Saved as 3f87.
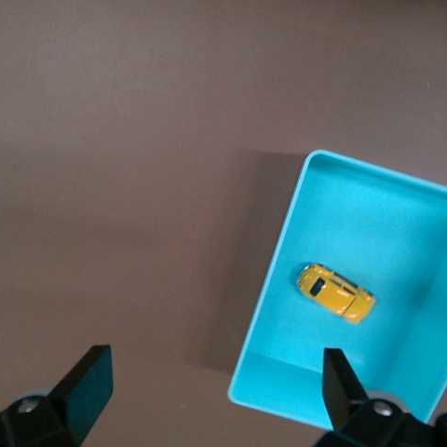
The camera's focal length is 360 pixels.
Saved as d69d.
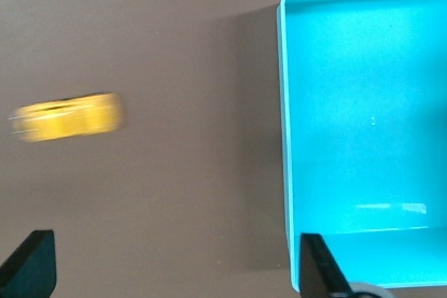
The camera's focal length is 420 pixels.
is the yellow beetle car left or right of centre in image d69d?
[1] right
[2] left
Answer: 2
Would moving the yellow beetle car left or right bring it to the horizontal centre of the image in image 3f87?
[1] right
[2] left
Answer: 2
